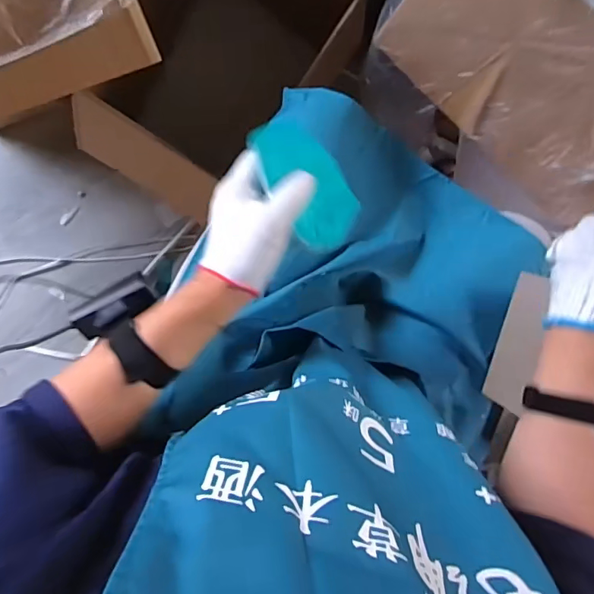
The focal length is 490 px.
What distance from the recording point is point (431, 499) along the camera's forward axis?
330 millimetres

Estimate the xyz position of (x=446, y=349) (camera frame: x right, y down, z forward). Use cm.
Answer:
(18.2, 6.3, 59.4)

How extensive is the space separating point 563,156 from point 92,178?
0.882 metres

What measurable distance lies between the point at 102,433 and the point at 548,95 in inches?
24.23

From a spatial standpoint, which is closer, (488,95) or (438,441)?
(438,441)

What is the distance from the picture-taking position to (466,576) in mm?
289

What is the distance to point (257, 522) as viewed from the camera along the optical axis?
24.4cm

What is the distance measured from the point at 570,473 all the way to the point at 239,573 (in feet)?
1.129

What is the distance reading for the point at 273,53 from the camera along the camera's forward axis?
98.8 centimetres

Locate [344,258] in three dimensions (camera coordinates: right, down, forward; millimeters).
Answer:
(55, -45, 570)

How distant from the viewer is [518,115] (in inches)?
24.77

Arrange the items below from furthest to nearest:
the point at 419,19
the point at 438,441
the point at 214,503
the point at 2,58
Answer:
the point at 419,19 > the point at 2,58 > the point at 438,441 > the point at 214,503

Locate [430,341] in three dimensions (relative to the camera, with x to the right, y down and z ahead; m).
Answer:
(0.164, 0.055, 0.600)

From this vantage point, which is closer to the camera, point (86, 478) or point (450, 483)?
point (86, 478)

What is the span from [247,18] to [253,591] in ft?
3.248

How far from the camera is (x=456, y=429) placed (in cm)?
58.8

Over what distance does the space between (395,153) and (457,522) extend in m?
0.461

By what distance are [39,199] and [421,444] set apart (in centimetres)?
96.7

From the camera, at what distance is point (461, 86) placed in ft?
2.110

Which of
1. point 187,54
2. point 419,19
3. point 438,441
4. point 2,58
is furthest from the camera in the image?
point 187,54

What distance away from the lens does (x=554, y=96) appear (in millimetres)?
594

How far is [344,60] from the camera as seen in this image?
851 mm
